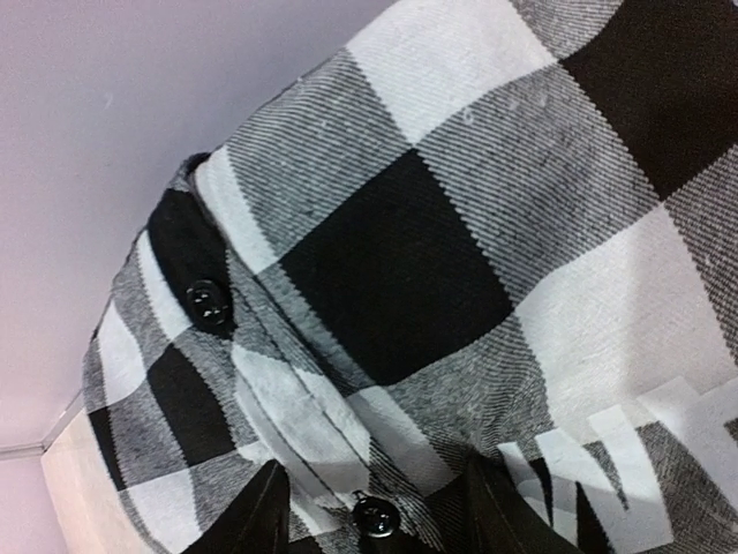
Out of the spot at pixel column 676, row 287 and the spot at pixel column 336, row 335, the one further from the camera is the spot at pixel column 336, row 335.
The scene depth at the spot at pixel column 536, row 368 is seven centimetres.
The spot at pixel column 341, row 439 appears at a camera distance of nine centimetres.
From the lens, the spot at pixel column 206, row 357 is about ten centimetres away.
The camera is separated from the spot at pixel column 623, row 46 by six centimetres.
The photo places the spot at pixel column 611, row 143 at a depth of six centimetres.
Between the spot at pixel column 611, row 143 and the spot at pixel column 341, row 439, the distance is nine centimetres.
